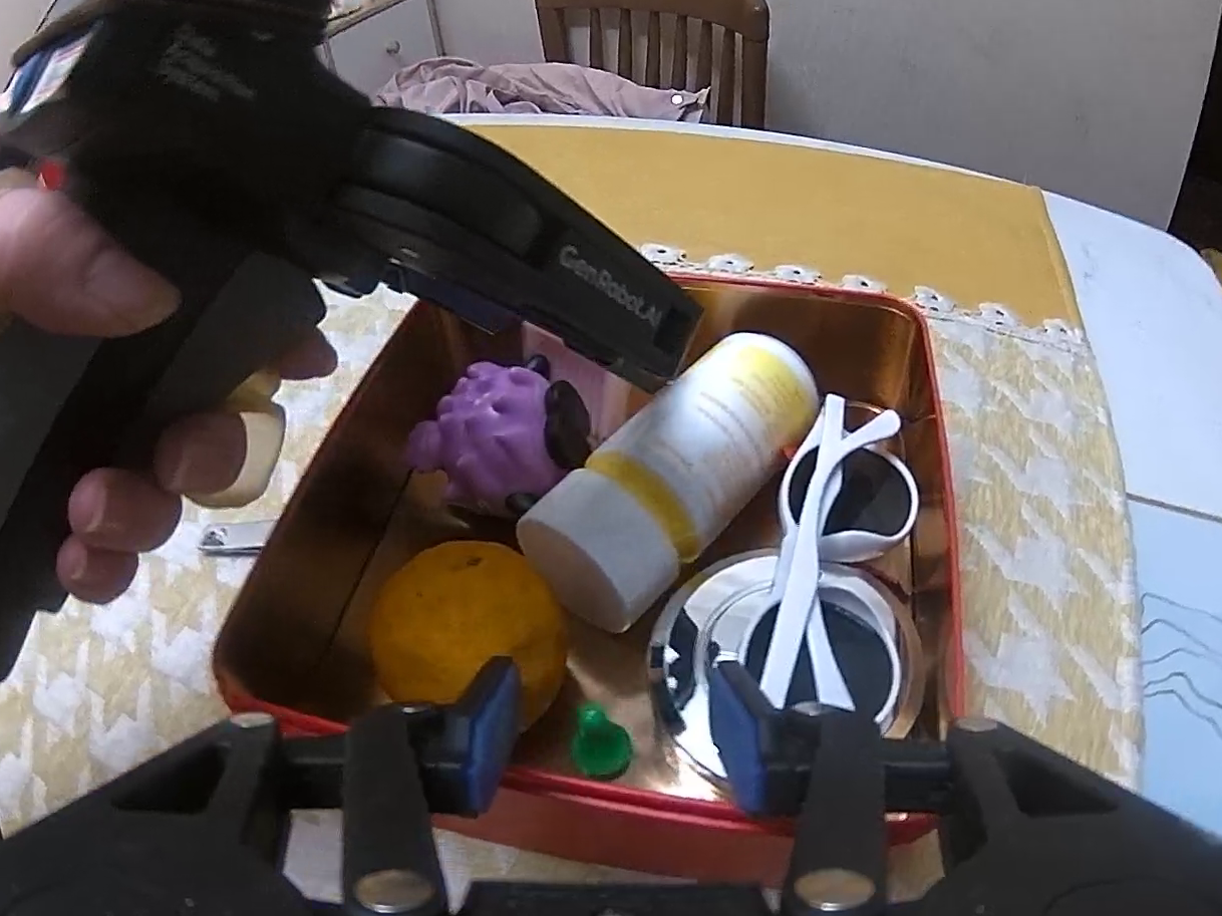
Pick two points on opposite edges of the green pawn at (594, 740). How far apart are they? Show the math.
Physical size ≈ 1.8 cm
Edge pixels: (571, 737), (634, 747)
Apparent size = √((634 - 571)² + (747 - 737)²) = 64 px
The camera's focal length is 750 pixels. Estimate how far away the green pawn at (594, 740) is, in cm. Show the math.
Depth = focal length · physical size / apparent size = 750 · 1.8 / 64 = 21.1 cm
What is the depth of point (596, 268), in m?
0.13
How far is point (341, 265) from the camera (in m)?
0.14
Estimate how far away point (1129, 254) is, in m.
0.37
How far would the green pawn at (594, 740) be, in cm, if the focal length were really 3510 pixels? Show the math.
Depth = focal length · physical size / apparent size = 3510 · 1.8 / 64 = 98.7 cm
